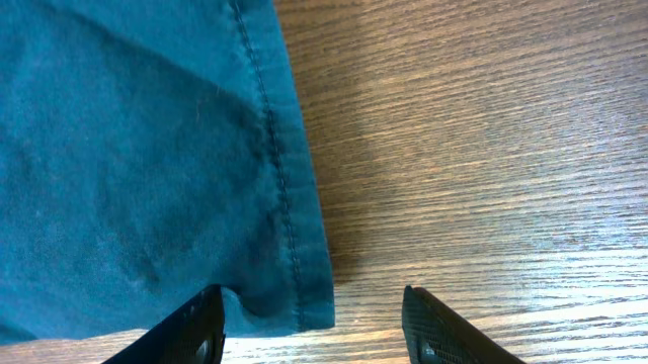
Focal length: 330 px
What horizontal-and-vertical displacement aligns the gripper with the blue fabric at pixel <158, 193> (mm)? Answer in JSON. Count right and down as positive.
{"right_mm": -54, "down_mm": -22}
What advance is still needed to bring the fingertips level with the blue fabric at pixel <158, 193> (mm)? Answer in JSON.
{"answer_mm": 25}
